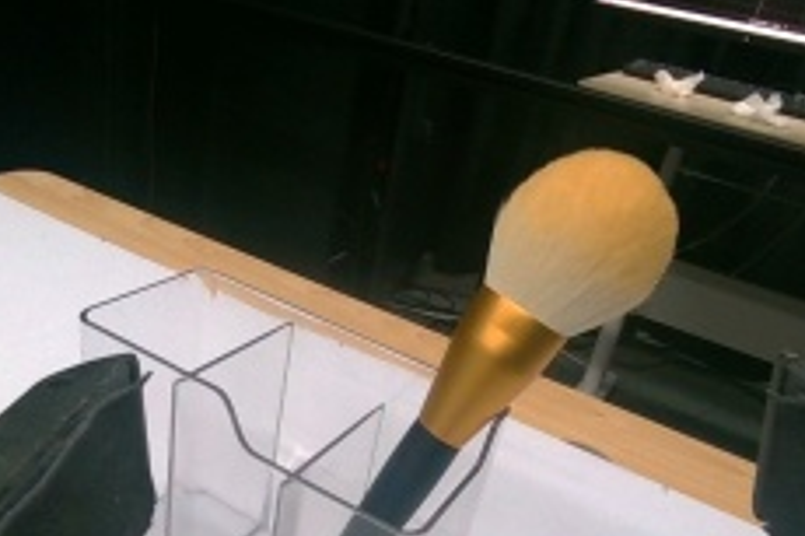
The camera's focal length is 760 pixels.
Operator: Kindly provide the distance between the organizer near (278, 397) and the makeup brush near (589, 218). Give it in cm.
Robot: 13.1
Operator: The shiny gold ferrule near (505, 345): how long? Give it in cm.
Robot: 4.5
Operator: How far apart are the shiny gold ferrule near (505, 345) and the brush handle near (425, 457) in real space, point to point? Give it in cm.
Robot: 4.2
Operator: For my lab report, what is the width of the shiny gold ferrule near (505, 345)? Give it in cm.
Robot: 2.3
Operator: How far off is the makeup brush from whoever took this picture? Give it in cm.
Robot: 20.5
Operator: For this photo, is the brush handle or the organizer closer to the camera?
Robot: brush handle
